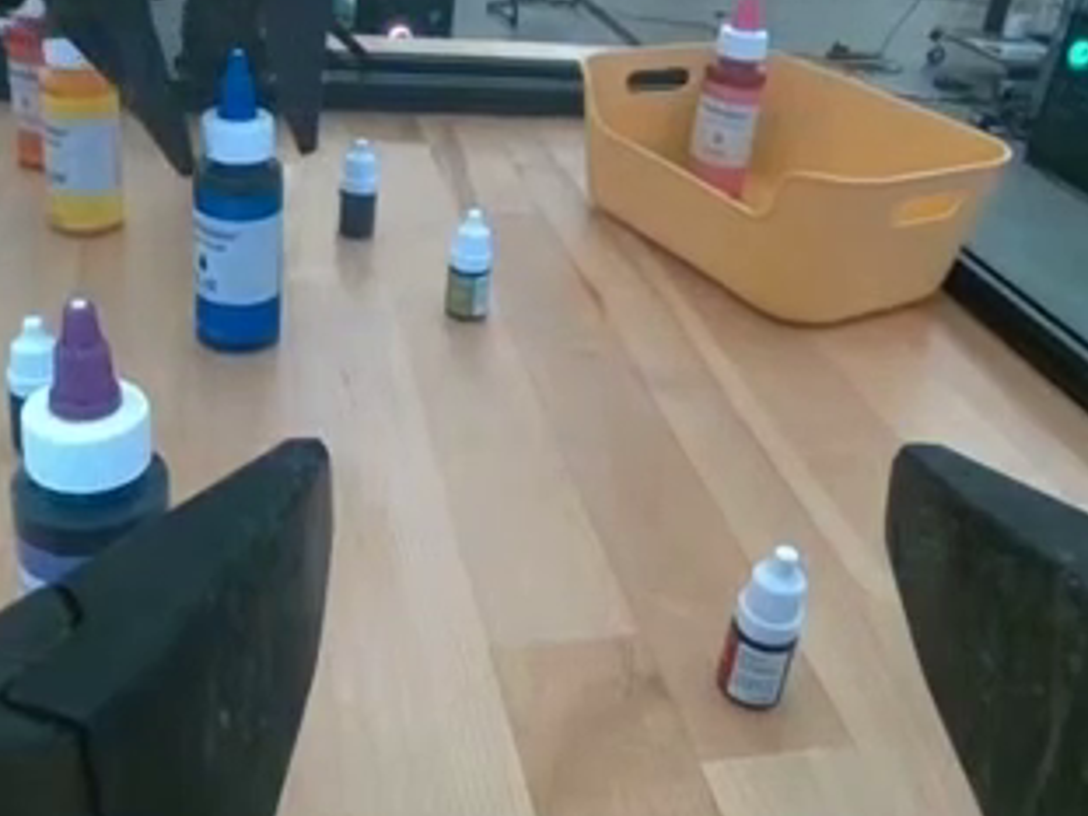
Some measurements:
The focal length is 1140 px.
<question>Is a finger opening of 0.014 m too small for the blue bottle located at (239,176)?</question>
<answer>yes</answer>
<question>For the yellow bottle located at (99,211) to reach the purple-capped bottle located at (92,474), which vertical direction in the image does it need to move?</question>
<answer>down</answer>
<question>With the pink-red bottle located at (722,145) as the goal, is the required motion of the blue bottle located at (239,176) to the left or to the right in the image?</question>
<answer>right</answer>
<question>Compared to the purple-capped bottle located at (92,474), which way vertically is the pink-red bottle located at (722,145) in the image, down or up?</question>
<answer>up</answer>
